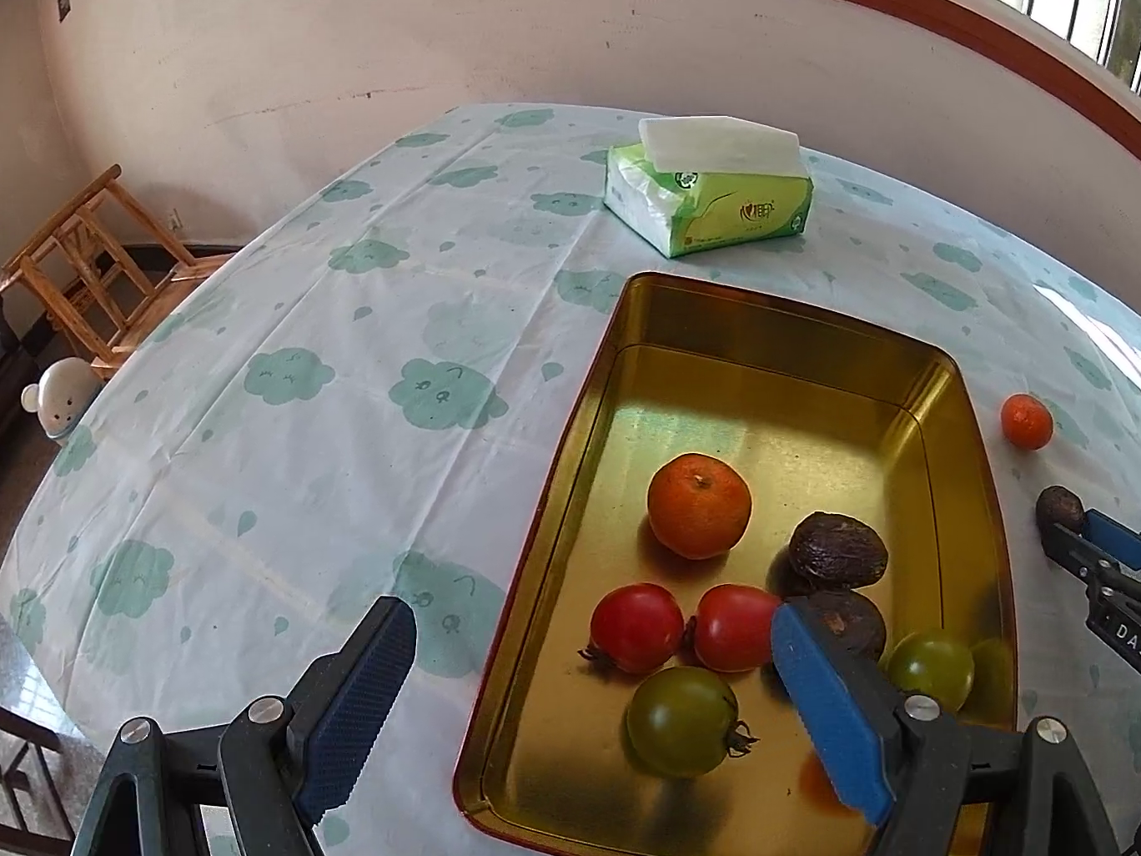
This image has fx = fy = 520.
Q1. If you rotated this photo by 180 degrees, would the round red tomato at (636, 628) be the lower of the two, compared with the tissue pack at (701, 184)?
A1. no

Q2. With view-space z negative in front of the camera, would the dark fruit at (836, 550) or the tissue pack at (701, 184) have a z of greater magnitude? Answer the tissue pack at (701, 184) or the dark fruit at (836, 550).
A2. the tissue pack

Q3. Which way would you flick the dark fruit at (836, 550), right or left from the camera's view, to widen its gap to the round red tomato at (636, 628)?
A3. right

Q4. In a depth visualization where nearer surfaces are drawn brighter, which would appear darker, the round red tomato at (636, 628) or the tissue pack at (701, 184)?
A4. the tissue pack

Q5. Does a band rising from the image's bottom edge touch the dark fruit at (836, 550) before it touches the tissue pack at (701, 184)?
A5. yes

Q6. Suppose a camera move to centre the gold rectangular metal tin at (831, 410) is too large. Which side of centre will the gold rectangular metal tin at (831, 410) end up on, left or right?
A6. left

